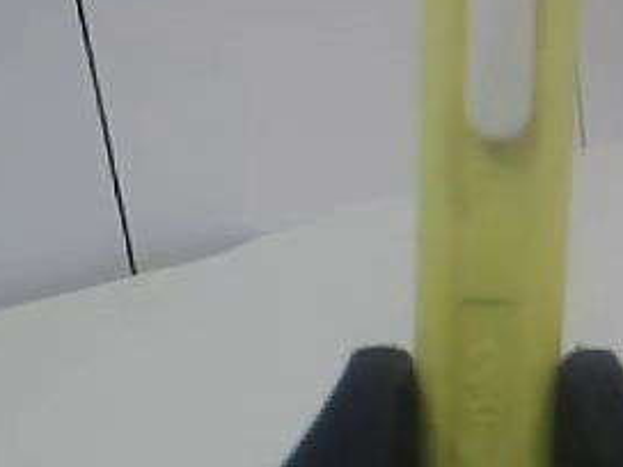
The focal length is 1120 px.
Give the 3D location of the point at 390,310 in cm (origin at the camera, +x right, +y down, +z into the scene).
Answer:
(5.1, 4.9, 72.8)

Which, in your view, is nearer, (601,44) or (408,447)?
(408,447)

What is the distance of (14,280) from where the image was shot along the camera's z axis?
34.41 inches

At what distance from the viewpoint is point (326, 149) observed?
3.000 ft

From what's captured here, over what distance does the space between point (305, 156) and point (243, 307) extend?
0.18 metres

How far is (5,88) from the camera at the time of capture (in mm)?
830

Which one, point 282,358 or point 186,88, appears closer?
point 282,358

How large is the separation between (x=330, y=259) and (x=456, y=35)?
2.418 ft

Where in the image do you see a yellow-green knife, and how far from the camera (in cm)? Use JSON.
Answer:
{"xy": [498, 218], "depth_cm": 10.2}

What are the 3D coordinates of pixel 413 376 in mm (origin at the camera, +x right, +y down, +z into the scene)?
(10, 14, 111)

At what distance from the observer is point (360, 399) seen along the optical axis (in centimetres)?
10.6

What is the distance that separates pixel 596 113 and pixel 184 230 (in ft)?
1.23

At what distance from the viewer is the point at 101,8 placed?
0.83m

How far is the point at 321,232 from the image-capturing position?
0.90 meters

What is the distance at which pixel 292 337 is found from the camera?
715 mm

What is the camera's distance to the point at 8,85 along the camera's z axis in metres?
0.83

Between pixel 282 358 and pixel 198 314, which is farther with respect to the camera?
pixel 198 314

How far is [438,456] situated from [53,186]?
78.0cm
